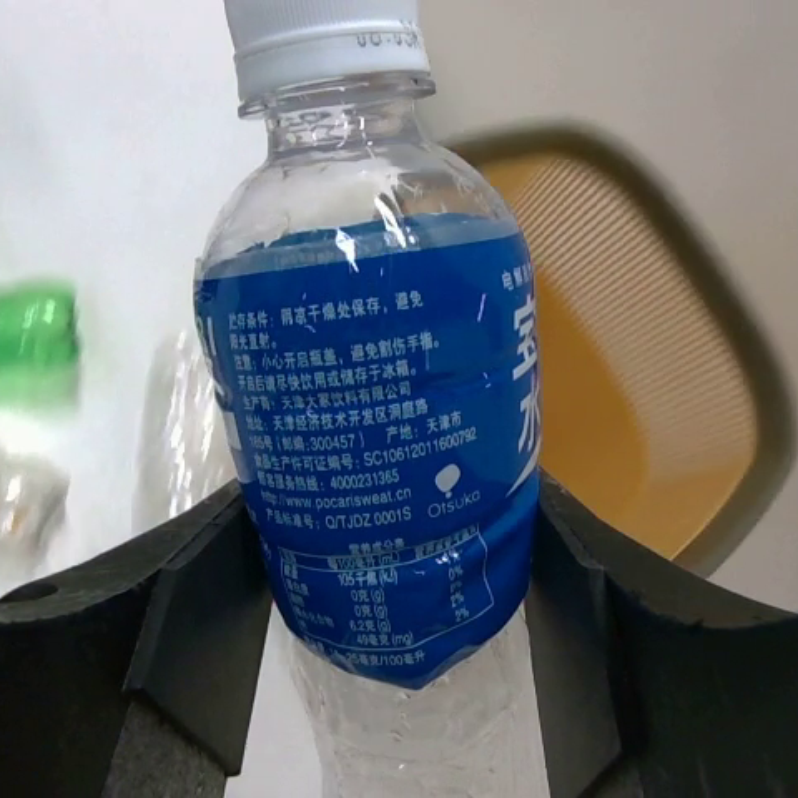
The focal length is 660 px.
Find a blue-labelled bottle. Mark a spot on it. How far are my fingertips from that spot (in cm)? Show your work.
Where the fingertips would meet: pixel (399, 478), depth ≈ 14.9 cm
Blue-labelled bottle: pixel (368, 303), depth ≈ 9.1 cm
Forward = object depth - fingertip depth = 9.1 - 14.9 = -5.8 cm
Right of the fingertips ≈ -0.2 cm
Down from the fingertips ≈ -3.2 cm
Straight-line distance = sqrt(forward^2 + right^2 + down^2) = sqrt((-5.8)^2 + (-0.2)^2 + (-3.2)^2) = 6.6 cm
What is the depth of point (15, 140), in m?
0.530
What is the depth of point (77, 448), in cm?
46.5
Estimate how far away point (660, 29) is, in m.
0.566
